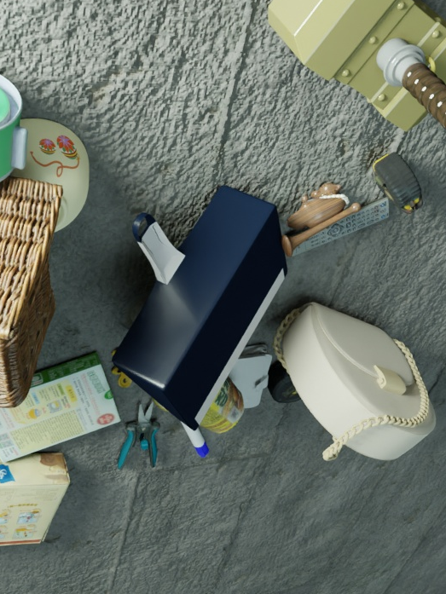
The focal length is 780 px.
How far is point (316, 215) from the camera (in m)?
0.882
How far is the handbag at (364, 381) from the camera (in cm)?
103.4
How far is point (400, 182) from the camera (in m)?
0.882
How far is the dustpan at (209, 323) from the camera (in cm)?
85.3
